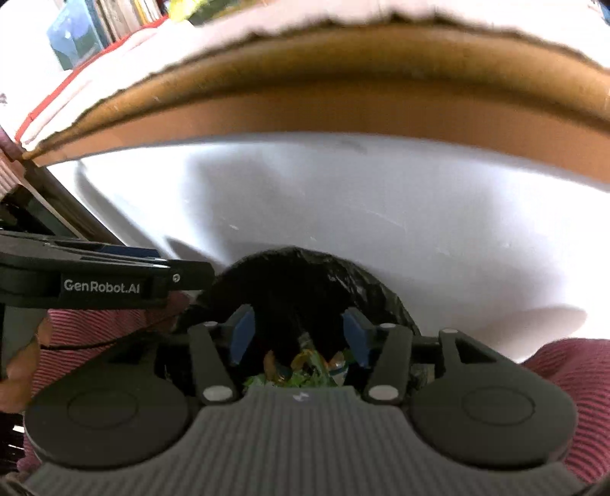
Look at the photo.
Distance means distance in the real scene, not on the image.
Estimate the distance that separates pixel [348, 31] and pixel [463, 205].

149 mm

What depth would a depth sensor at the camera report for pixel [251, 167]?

245 mm

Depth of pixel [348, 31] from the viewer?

84 mm

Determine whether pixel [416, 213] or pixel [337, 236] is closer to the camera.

pixel [416, 213]

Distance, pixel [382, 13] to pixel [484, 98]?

55 mm

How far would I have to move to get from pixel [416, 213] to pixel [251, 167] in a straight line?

146 mm

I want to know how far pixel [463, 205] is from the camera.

182 mm

